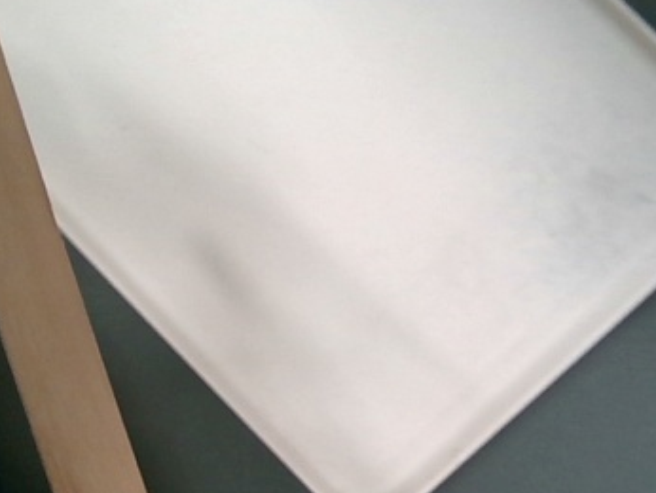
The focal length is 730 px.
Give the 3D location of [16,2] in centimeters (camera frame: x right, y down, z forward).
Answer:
(-16.7, -13.0, 40.7)

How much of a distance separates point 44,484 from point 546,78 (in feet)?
1.009

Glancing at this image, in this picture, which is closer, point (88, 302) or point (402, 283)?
point (402, 283)

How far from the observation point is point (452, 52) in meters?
0.366

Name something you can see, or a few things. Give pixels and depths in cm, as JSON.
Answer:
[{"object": "pale tray", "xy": [346, 154], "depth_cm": 37.6}]

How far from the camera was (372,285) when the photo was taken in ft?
1.227

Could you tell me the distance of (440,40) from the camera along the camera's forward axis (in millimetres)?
368

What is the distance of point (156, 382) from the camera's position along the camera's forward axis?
0.397 metres

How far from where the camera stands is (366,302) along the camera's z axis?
0.374 m

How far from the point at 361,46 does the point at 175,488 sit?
0.255m

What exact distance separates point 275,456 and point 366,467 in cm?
5.0

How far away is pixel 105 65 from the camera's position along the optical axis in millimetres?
398

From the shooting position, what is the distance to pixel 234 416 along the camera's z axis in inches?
15.33

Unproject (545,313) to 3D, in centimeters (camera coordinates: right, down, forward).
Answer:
(10.7, 3.4, 35.9)

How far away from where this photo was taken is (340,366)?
37.7cm

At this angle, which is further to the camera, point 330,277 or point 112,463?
point 330,277

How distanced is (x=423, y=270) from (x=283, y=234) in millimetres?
75

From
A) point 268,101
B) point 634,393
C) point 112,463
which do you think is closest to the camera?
point 112,463
